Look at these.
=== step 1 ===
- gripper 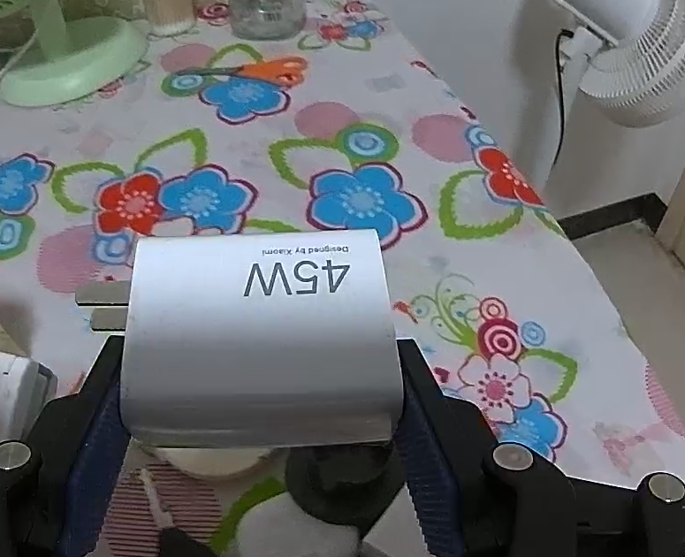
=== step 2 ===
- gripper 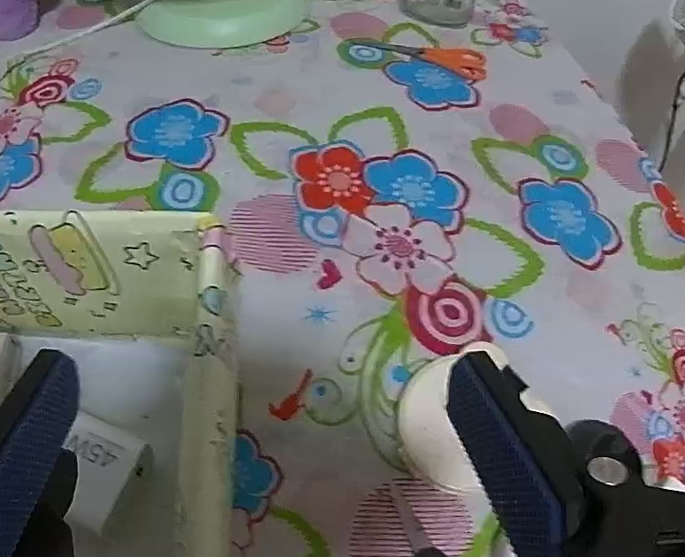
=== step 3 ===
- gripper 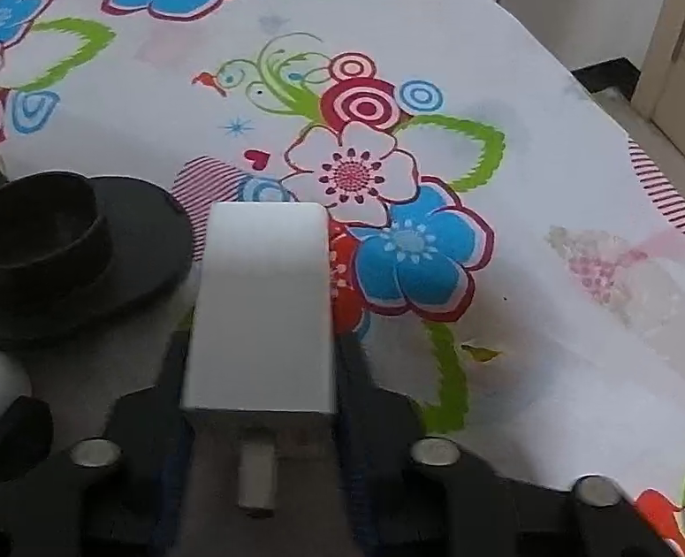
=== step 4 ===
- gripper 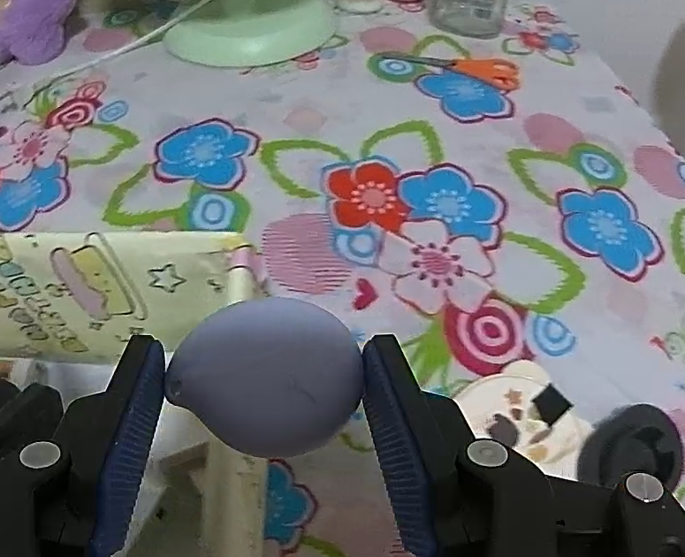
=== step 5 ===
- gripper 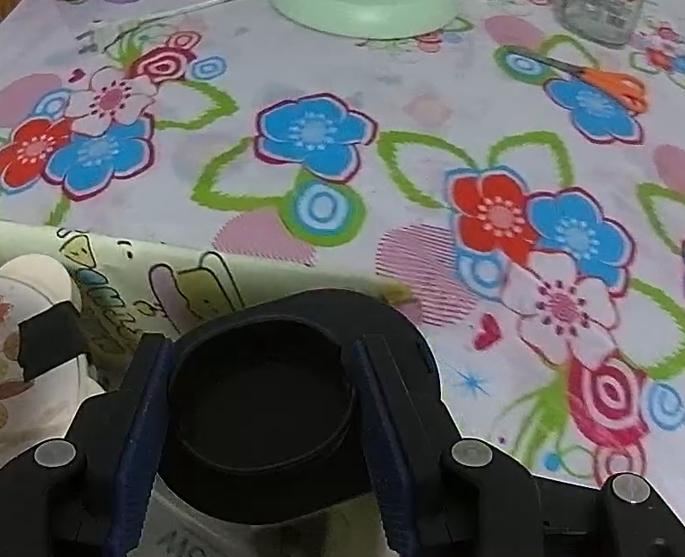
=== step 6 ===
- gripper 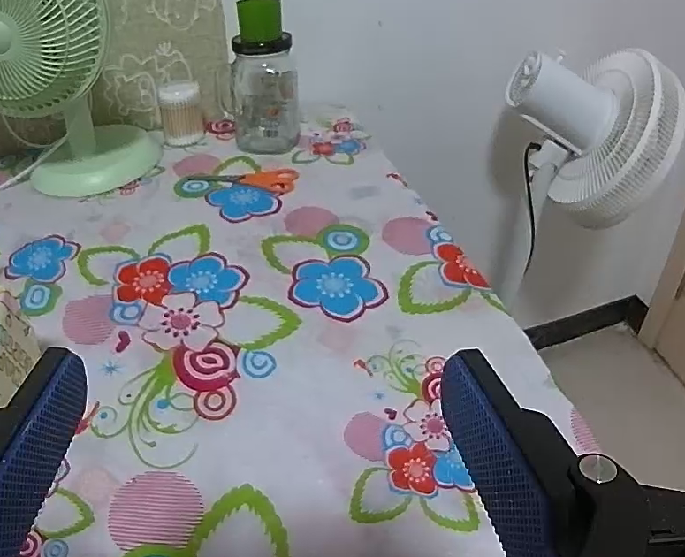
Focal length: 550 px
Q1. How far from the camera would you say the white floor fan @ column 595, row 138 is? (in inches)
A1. around 28.4 inches

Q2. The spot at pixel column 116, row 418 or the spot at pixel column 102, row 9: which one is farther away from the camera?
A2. the spot at pixel column 102, row 9

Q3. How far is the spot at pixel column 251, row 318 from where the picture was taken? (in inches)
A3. around 16.6 inches

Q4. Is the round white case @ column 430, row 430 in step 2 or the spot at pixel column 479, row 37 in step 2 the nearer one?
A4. the round white case @ column 430, row 430 in step 2

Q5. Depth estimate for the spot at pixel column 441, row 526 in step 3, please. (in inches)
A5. around 2.8 inches

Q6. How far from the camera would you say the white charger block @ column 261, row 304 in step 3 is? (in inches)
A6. around 3.9 inches

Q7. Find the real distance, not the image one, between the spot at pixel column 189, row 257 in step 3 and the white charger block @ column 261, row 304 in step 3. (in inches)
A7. around 2.0 inches

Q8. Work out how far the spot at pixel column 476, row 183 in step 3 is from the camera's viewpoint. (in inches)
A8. around 6.3 inches

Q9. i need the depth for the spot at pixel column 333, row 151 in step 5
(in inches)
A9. around 12.8 inches

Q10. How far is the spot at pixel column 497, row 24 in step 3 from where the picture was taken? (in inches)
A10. around 7.9 inches

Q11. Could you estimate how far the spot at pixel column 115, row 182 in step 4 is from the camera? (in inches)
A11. around 13.8 inches

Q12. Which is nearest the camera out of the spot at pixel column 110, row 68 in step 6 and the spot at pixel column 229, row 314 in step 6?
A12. the spot at pixel column 229, row 314 in step 6

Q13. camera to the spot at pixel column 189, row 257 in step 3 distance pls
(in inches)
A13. around 5.6 inches

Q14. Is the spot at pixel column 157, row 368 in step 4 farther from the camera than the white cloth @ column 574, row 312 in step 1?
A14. no

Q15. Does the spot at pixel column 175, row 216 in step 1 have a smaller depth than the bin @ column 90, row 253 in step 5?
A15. no

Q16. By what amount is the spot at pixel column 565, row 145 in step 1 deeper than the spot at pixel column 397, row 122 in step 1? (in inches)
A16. around 24.3 inches

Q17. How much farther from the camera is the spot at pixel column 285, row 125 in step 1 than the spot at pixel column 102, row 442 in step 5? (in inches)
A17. 13.6 inches

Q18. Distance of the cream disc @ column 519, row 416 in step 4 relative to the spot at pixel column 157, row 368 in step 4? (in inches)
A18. around 7.5 inches

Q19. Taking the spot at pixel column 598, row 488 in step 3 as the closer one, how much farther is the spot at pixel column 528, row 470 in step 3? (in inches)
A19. around 1.7 inches

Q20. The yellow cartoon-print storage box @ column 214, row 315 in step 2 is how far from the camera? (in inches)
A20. around 7.0 inches

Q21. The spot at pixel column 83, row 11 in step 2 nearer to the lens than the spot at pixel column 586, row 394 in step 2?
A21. no

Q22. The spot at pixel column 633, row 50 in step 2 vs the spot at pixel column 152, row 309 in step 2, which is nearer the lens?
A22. the spot at pixel column 152, row 309 in step 2

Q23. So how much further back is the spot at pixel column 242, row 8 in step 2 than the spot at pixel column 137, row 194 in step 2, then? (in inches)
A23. around 4.7 inches

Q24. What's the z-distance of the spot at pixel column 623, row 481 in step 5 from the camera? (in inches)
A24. around 3.0 inches

